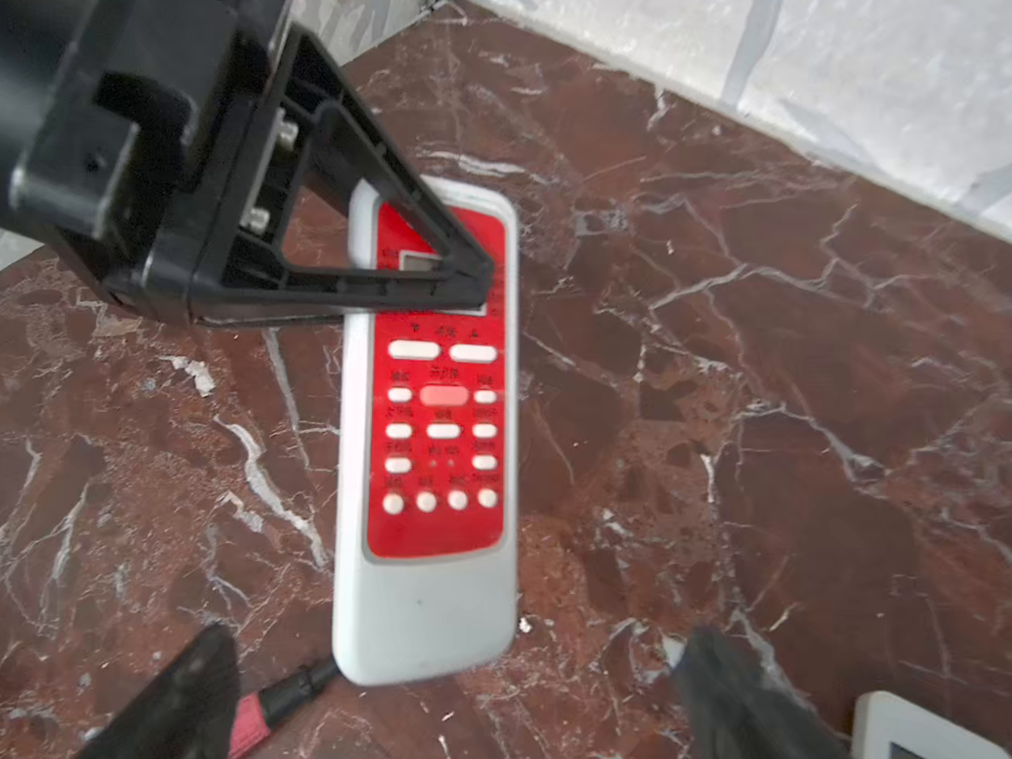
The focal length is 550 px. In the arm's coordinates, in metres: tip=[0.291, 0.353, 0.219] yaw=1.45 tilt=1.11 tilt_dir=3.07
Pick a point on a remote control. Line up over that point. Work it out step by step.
Remote control: at (425, 437)
Spot straight below the gripper: (491, 727)
Gap right in the image ≈ -0.009 m
Gap up in the image ≈ 0.054 m
Image right, in the arm's axes = (cos(yaw), sin(yaw)) = (cos(1.45), sin(1.45)) = (0.121, 0.993)
Image up, in the arm's axes = (-sin(yaw), cos(yaw)) = (-0.993, 0.121)
Move = gap right · image right + gap up · image up = -0.009 · (0.121, 0.993) + 0.054 · (-0.993, 0.121) = (-0.055, -0.002) m
Target = tip + move = (0.291, 0.353) + (-0.055, -0.002) = (0.236, 0.351) m
Distance to move = √((-0.055)² + (-0.002)²) = 0.055 m
Already lined up (within 0.02 m)? 0.055 ≥ 0.02, so no
